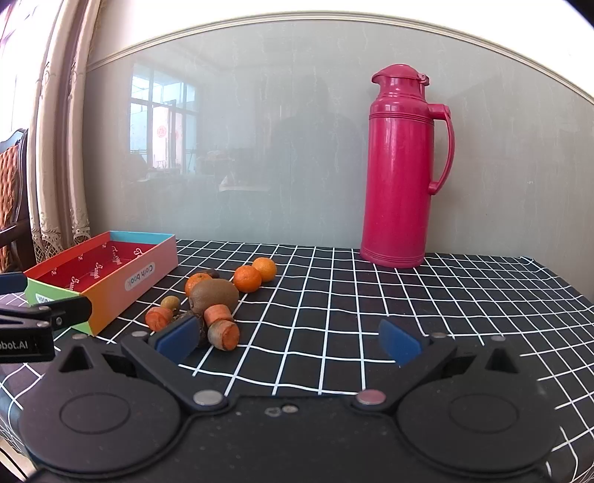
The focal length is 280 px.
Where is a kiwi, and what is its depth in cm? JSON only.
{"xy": [209, 292], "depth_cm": 30.6}
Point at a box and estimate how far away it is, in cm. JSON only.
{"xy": [108, 257], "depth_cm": 47.1}
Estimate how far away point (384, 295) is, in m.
0.390
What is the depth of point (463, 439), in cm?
3.7
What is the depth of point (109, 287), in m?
0.286
